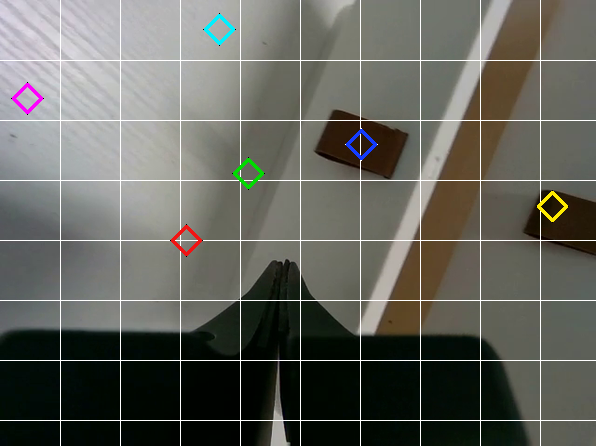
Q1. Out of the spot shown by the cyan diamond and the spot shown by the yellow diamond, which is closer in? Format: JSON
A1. {"estimate": "spot shown by the yellow diamond"}

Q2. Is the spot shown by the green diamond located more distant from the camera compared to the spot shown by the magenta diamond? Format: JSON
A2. {"estimate": true}

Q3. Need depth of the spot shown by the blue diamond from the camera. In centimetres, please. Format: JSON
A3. {"estimate_cm": 15.5}

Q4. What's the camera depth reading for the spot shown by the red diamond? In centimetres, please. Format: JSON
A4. {"estimate_cm": 25.3}

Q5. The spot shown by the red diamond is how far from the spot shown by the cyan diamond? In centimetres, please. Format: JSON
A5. {"estimate_cm": 13.7}

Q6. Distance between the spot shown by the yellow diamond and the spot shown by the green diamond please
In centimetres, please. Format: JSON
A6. {"estimate_cm": 18.9}

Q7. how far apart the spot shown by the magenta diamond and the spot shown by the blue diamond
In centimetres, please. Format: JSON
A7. {"estimate_cm": 15.8}

